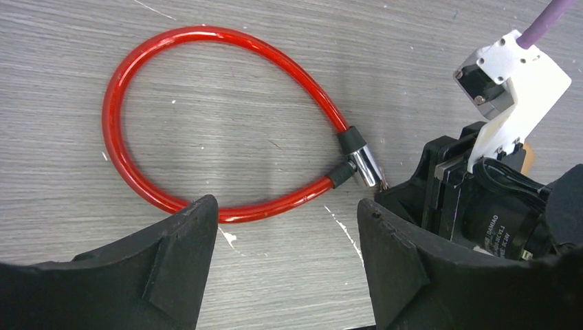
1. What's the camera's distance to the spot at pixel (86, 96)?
around 23.1 centimetres
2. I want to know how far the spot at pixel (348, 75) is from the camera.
around 30.5 centimetres
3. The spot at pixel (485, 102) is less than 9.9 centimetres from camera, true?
no
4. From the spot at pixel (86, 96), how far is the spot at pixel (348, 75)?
around 23.5 centimetres
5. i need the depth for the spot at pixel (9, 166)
around 21.5 centimetres
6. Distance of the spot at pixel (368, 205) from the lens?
around 12.6 centimetres
